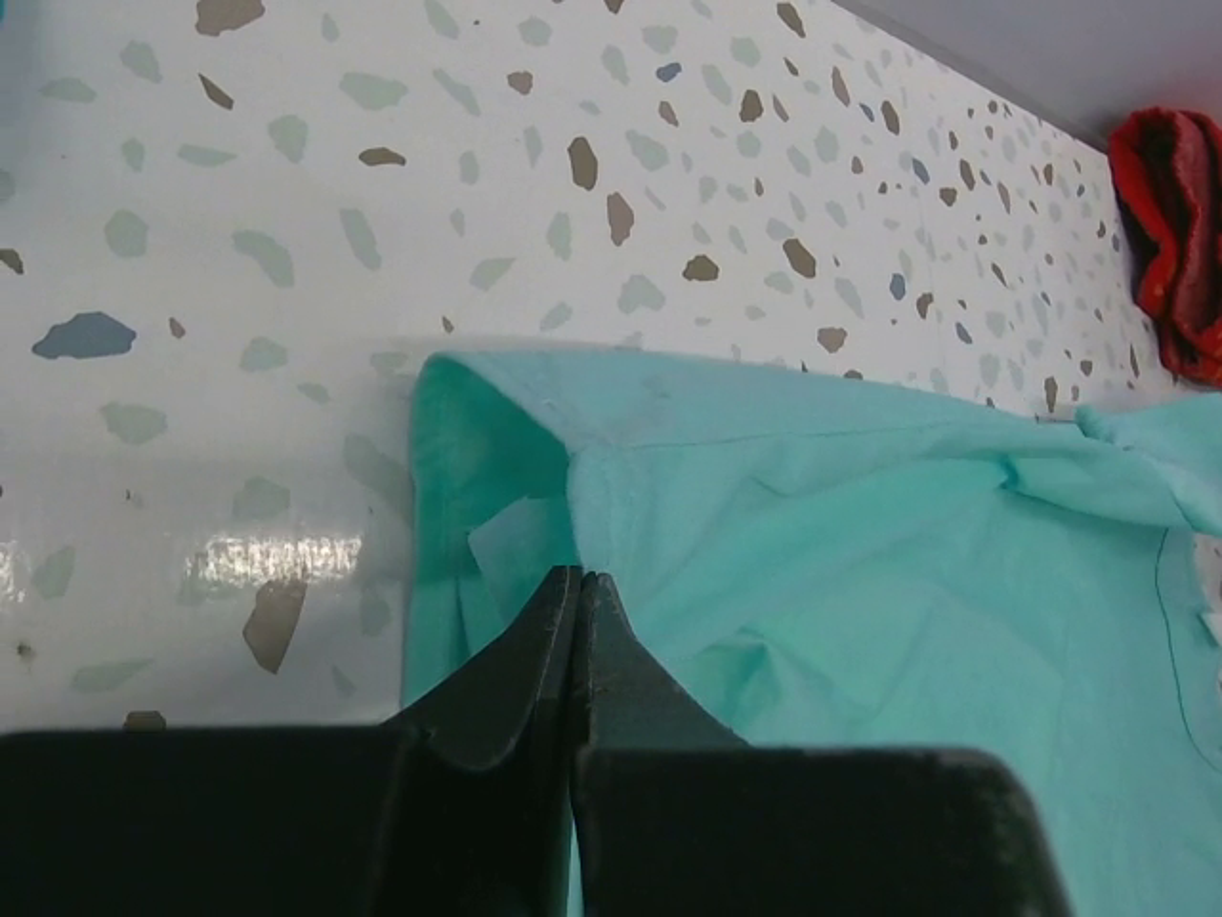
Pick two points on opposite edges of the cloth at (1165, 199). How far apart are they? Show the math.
Real size ≈ 18.7 cm
Endpoints: (1165, 109), (1165, 365)
Size in the image = 365 − 109 = 256 px
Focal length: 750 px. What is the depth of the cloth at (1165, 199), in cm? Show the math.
Distance from the camera = focal length × real size ÷ size in the image = 750 × 18.7 ÷ 256 = 54.8 cm
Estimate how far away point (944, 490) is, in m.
0.342
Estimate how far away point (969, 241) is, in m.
0.418
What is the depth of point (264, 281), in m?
0.198
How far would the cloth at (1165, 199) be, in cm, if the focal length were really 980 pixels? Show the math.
Distance from the camera = focal length × real size ÷ size in the image = 980 × 18.7 ÷ 256 = 71.6 cm
